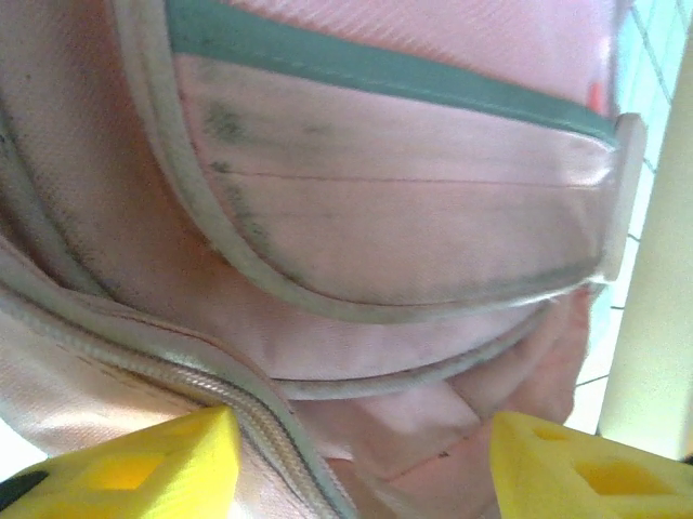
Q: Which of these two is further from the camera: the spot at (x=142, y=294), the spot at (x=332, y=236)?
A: spot at (x=332, y=236)
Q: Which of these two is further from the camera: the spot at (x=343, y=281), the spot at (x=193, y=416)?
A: spot at (x=343, y=281)
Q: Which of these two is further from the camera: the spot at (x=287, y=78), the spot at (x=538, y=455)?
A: spot at (x=287, y=78)
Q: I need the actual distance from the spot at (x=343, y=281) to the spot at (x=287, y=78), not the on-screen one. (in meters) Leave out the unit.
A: 0.05
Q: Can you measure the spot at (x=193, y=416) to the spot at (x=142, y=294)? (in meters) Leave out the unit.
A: 0.03
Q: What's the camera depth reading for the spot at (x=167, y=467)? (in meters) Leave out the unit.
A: 0.06
